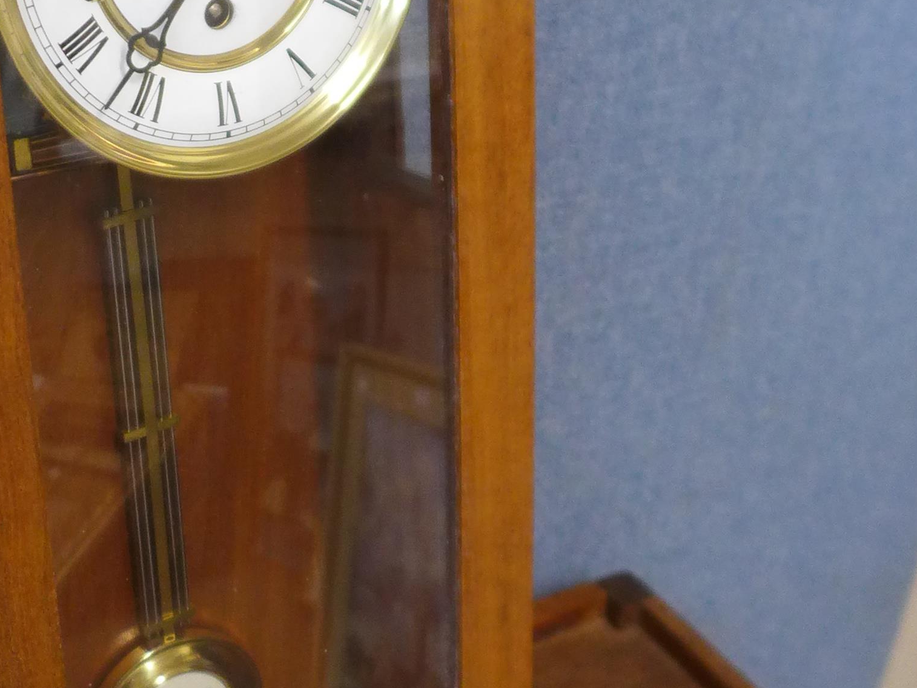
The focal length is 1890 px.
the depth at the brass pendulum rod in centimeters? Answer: The depth is 71.2 centimetres.
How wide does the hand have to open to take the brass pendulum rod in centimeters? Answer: Probably around 1.9 centimetres.
